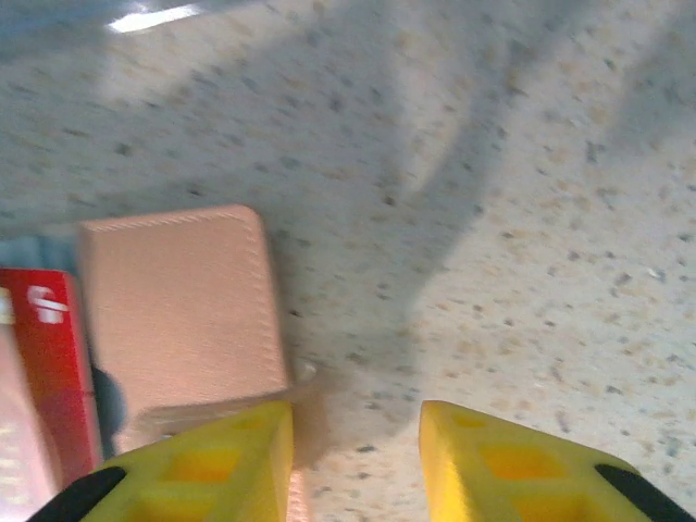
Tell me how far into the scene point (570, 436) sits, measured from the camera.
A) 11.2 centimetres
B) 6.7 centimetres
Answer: A) 11.2 centimetres
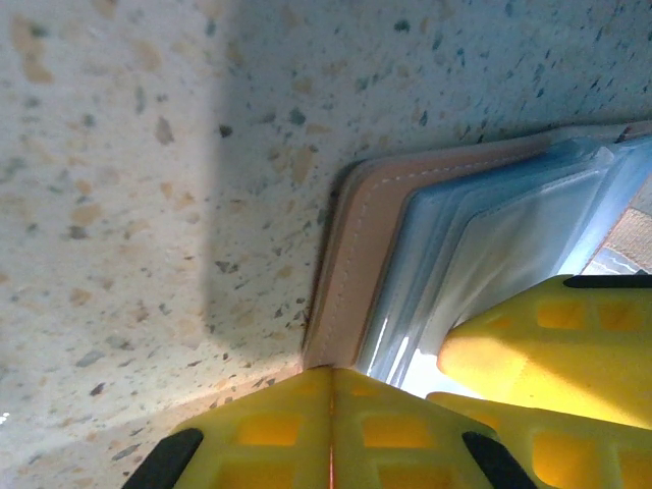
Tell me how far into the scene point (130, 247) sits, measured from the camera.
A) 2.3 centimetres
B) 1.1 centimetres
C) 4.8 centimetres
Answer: C) 4.8 centimetres
